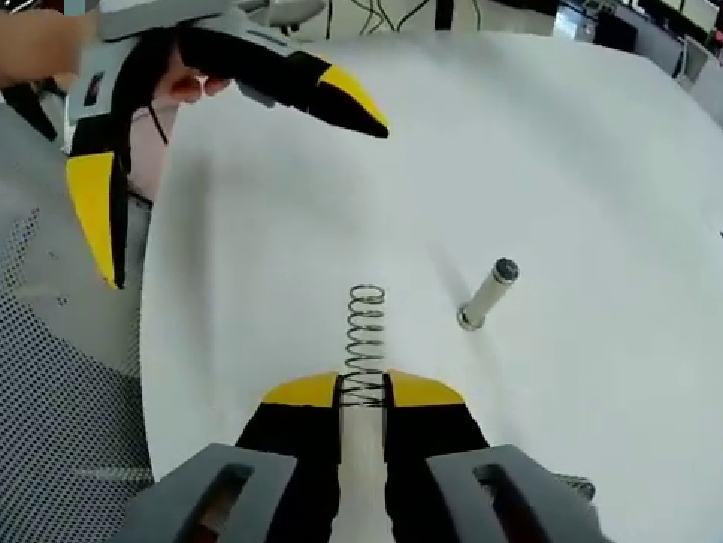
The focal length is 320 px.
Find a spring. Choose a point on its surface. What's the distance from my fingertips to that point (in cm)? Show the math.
Where the fingertips would meet: pixel (362, 382), depth ≈ 12.5 cm
Spring: pixel (363, 391), depth ≈ 11.8 cm
Ahead = object depth − fingertip depth = 11.8 − 12.5 = -0.7 cm
Right of the fingertips ≈ 0.0 cm
Down from the fingertips ≈ 0.1 cm
Distance = √(ahead² + right² + down²) = √((-0.7)² + 0.0² + 0.1²) = 0.7 cm
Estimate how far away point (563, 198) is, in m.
0.218
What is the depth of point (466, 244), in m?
0.197
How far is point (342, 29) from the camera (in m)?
1.998
